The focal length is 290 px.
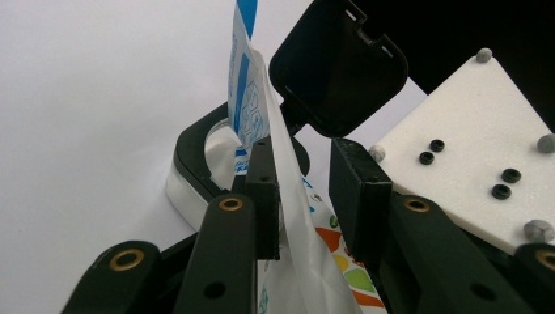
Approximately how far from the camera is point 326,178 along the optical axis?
11.97 inches

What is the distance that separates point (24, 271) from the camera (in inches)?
6.82

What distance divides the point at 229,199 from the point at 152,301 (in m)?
0.029

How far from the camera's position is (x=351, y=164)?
85 mm

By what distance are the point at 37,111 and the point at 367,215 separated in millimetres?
252

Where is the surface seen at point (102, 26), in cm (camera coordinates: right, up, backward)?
(-16.6, 12.4, -26.8)

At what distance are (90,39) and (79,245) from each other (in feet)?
0.601

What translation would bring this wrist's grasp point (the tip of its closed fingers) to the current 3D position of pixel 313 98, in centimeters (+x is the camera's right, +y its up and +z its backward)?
(1.4, 4.1, -8.0)

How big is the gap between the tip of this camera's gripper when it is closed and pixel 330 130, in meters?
0.091

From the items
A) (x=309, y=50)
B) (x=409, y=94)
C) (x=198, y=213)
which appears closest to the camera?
(x=309, y=50)

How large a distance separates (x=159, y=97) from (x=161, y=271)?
9.07 inches

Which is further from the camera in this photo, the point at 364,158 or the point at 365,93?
the point at 365,93

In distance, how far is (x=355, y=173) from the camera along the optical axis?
81 millimetres

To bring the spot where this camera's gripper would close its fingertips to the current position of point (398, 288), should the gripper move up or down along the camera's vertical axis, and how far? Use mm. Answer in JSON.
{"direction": "down", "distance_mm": 29}

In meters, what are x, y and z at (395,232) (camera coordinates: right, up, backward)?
(0.029, -0.018, -0.069)

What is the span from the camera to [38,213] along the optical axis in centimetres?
18.8

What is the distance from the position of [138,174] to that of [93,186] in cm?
3.1

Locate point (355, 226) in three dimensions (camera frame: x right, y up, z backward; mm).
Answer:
(22, -20, -80)

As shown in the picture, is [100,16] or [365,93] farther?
[100,16]

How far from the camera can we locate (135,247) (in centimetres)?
6.3

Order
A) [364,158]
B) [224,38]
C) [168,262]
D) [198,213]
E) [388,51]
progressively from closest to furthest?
1. [168,262]
2. [364,158]
3. [388,51]
4. [198,213]
5. [224,38]

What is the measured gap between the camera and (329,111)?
19.0 centimetres

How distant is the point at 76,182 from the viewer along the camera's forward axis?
0.673 ft

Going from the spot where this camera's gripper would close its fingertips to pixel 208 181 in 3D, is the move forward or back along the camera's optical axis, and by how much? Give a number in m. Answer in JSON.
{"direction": "forward", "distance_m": 0.050}

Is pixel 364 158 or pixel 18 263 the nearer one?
pixel 364 158

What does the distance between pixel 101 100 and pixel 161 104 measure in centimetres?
4.8

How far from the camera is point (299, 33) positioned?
0.577 ft
